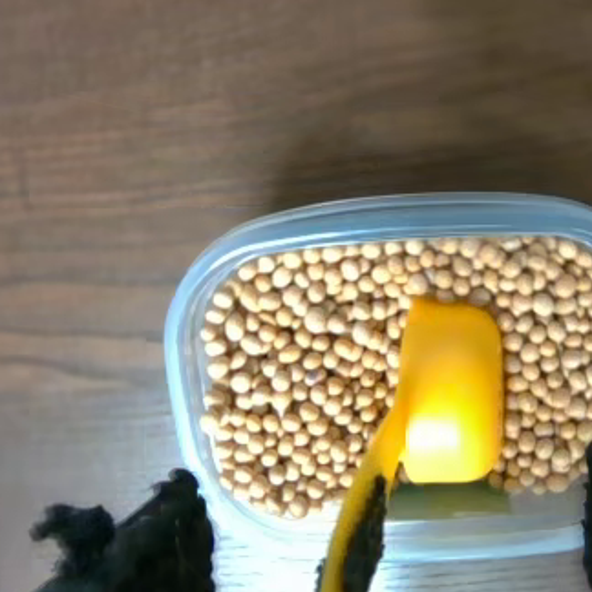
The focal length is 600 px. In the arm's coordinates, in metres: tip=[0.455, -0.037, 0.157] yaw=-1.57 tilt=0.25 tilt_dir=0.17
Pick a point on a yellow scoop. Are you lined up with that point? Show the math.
Yellow scoop: pixel (439, 433)
Spot straight below the gripper: (391, 341)
Offset right in the image ≈ 0.015 m
Offset up in the image ≈ -0.021 m
Image right, in the arm's axes = (cos(yaw), sin(yaw)) = (cos(-1.57), sin(-1.57)) = (0.001, -1.000)
Image up, in the arm's axes = (-sin(yaw), cos(yaw)) = (1.000, 0.001)
Move = offset right × image right + offset up × image up = 0.015 × (0.001, -1.000) + (-0.021) × (1.000, 0.001) = (-0.021, -0.015) m
Goal = tip + move = (0.455, -0.037) + (-0.021, -0.015) = (0.434, -0.052) m
Length of the move = √((-0.021)² + (-0.015)²) = 0.026 m
Lined up (within 0.02 m)? 0.026 ≥ 0.02, so no
